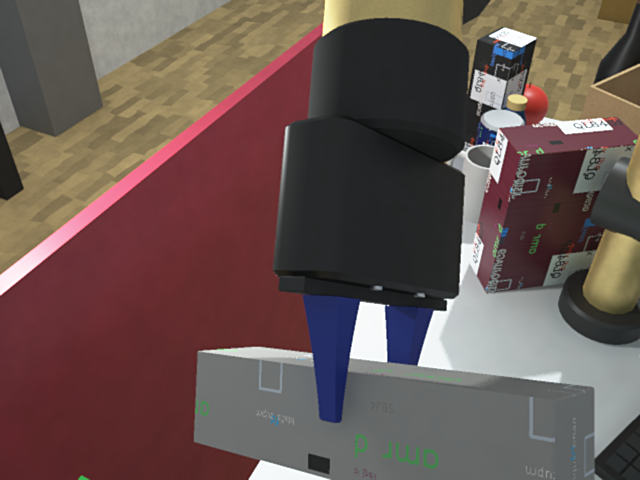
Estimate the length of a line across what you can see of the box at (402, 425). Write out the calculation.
True size ~ 18.2 cm
Edge pixels: (196, 401), (594, 449)
Apparent size = sqrt((594 - 196)**2 + (449 - 401)**2) = 401 px
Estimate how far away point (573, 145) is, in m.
0.75
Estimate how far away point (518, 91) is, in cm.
107.7
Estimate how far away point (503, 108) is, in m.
1.06
